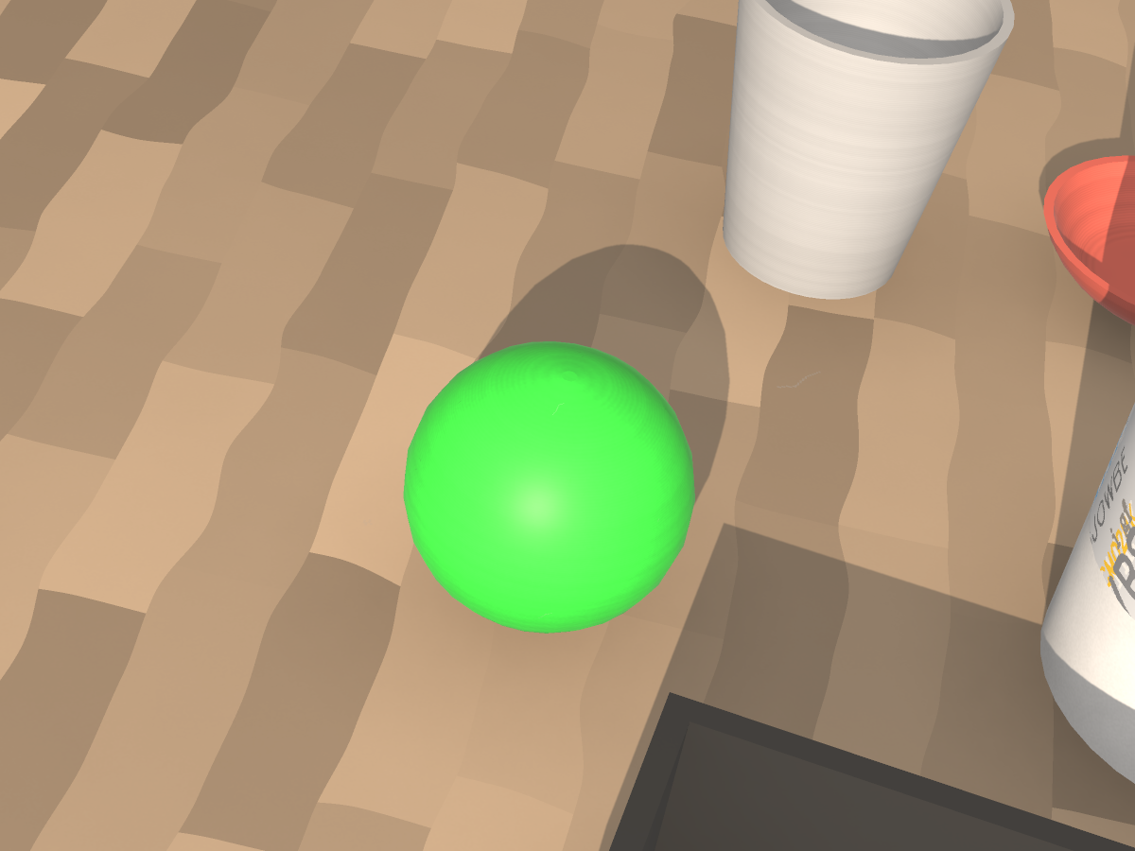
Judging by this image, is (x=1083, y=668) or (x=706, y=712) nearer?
(x=706, y=712)

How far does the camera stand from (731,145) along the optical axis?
586 millimetres

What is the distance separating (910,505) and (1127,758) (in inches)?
3.66

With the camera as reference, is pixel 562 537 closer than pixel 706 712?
No

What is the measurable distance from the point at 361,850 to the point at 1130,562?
179mm

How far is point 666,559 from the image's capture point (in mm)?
456

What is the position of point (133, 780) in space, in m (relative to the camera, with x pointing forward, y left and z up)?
(0.433, 0.092, -0.075)

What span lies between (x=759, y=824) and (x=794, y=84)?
0.728 ft

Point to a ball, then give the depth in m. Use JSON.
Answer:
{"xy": [549, 487], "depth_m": 0.436}

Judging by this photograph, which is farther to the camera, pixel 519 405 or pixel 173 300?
pixel 173 300

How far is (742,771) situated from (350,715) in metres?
0.10

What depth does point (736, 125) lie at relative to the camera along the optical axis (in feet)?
1.90

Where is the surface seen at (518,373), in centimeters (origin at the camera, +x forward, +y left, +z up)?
(44.8, 1.1, 1.1)

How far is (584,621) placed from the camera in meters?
0.46

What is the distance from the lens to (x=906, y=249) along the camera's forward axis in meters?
0.62

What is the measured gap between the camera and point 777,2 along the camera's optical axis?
58.7 cm

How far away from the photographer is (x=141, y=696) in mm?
450

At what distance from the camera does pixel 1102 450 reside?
560 millimetres
